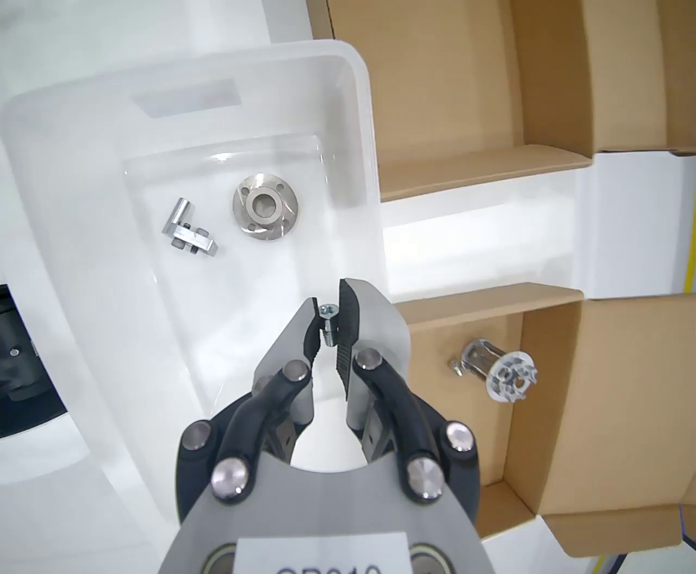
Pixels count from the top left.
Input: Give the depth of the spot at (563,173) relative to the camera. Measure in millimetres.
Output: 290
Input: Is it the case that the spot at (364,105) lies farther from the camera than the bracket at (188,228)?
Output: No.
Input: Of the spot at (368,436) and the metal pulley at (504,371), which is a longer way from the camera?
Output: metal pulley at (504,371)
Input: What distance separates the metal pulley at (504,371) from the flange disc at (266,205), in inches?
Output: 11
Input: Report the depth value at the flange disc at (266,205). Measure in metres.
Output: 0.24
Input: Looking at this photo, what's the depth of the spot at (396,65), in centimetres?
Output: 23
